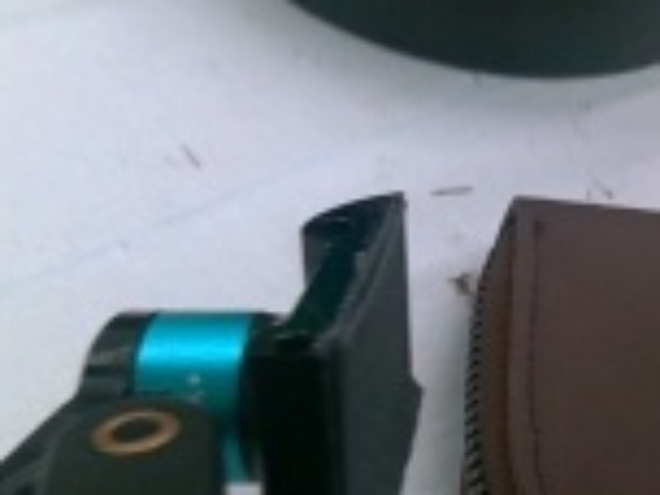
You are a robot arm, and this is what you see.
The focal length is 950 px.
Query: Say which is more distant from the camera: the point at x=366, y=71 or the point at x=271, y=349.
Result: the point at x=366, y=71
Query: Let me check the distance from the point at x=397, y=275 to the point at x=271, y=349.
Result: ~24 mm
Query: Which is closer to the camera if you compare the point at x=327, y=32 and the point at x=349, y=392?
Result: the point at x=349, y=392
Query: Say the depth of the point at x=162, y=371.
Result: ~81 mm
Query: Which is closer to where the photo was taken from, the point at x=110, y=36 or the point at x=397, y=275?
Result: the point at x=397, y=275
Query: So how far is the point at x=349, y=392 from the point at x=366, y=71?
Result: ~140 mm
